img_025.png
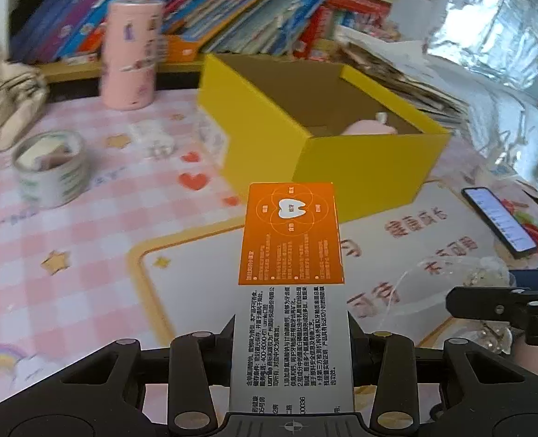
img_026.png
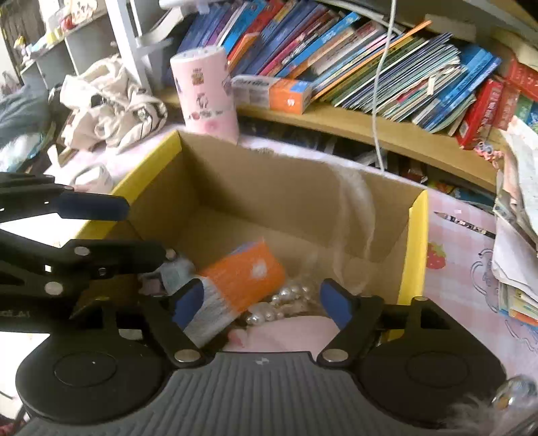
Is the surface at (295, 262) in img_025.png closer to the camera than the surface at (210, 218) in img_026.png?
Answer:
Yes.
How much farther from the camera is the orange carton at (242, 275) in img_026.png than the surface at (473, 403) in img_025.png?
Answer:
143mm.
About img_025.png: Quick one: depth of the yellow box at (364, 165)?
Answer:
334mm.
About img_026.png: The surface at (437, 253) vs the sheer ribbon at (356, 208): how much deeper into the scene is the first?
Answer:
52mm.
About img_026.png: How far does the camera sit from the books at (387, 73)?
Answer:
305mm.
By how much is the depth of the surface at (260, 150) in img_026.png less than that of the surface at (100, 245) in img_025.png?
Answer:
78mm.
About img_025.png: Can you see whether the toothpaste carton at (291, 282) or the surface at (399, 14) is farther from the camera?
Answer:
The surface at (399, 14).
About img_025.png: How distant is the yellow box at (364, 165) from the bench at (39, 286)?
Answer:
321mm.
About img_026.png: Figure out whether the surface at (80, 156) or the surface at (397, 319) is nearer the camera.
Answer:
The surface at (397, 319).
